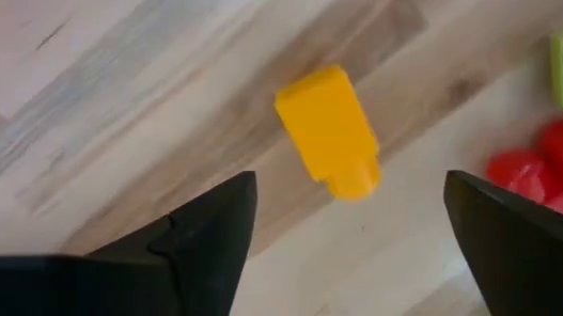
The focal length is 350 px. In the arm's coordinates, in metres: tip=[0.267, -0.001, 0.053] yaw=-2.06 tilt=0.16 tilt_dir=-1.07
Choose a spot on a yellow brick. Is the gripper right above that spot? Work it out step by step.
Yellow brick: at (329, 143)
Going straight down, the gripper lands at: (341, 154)
Gap right in the picture ≈ -0.005 m
Gap up in the picture ≈ 0.005 m
Picture right, in the arm's axes = (cos(yaw), sin(yaw)) = (cos(-2.06), sin(-2.06)) = (-0.470, -0.883)
Picture up, in the arm's axes = (-sin(yaw), cos(yaw)) = (0.883, -0.470)
Move = gap right × picture right + gap up × picture up = -0.005 × (-0.470, -0.883) + 0.005 × (0.883, -0.470) = (0.007, 0.002) m
Target = tip + move = (0.267, -0.001) + (0.007, 0.002) = (0.274, 0.001) m
Length of the move = √(0.007² + 0.002²) = 0.007 m
Lined up (within 0.02 m)? 0.007 < 0.02, so yes
